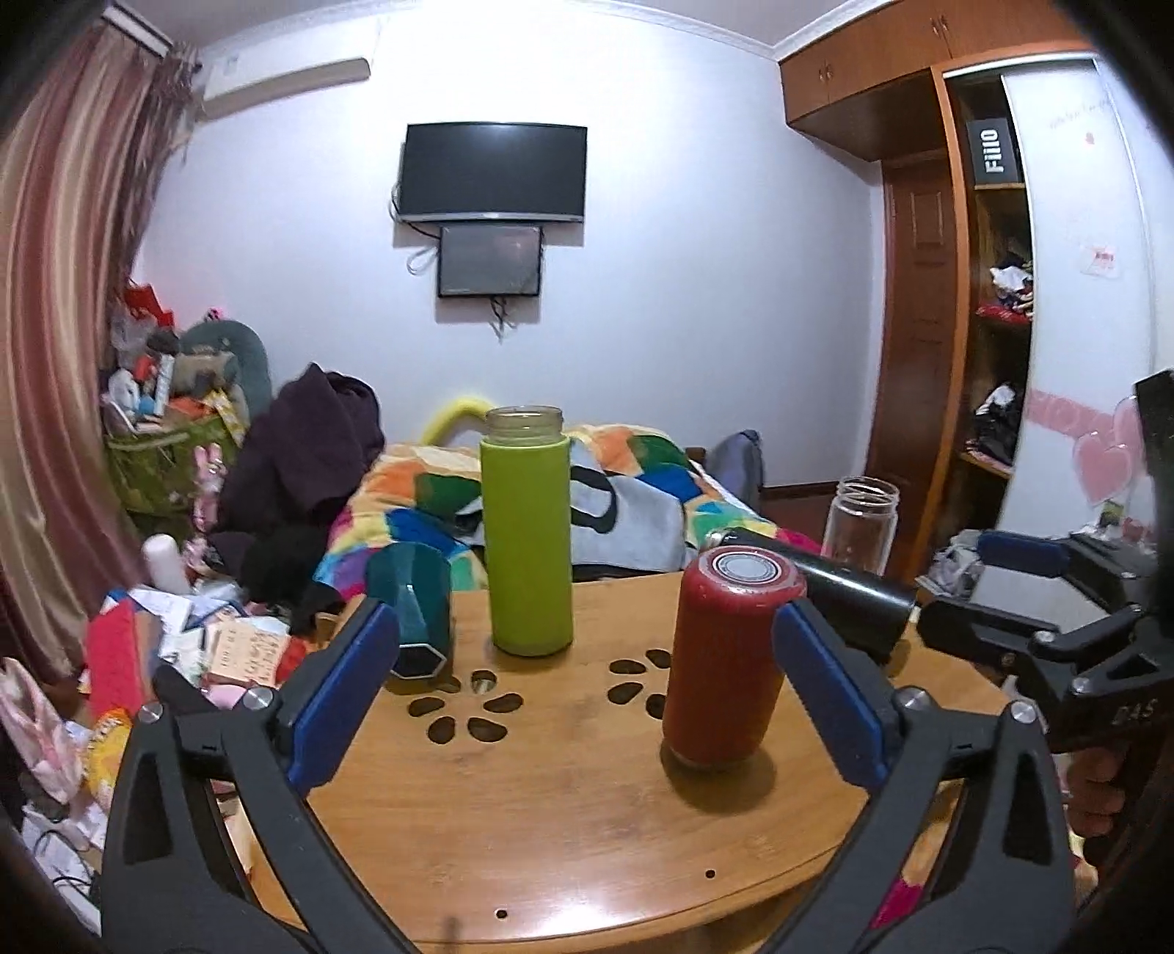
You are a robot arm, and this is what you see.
30mm of clearance, enough for the green bottle?
No.

Range to the green bottle? Roughly is fine.
Looks like 299mm.

The teal cup is how far from the camera? Roughly is fine.
That's 283mm.

how far is the green bottle @ (x=527, y=540) from the teal cup @ (x=412, y=613) in real life
Roughly is fine.
Estimated: 96mm.

